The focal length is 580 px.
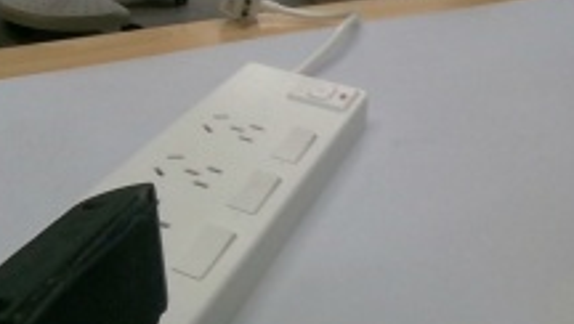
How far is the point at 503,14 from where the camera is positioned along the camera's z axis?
0.54m

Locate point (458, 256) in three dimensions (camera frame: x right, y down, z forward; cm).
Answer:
(8.6, 4.7, 28.0)

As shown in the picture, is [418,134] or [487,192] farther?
[418,134]

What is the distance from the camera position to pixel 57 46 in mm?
503

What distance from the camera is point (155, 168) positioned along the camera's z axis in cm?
29.5

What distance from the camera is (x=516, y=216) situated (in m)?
0.30

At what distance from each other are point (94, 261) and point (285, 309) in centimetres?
18.8

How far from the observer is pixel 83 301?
0.238 feet

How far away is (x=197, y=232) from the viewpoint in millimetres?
258

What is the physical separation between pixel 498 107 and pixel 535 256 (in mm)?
149

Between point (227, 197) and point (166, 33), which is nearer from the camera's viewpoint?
point (227, 197)

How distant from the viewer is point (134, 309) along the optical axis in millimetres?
85

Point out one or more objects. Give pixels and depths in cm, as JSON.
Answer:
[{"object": "power strip", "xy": [235, 184], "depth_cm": 28.6}]

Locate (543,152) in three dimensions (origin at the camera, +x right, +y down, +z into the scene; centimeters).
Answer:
(16.5, -0.6, 35.5)

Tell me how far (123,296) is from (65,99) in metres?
0.34

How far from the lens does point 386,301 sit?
10.14 inches

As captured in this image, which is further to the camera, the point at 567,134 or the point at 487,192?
the point at 567,134

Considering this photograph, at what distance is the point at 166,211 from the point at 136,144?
0.10 meters
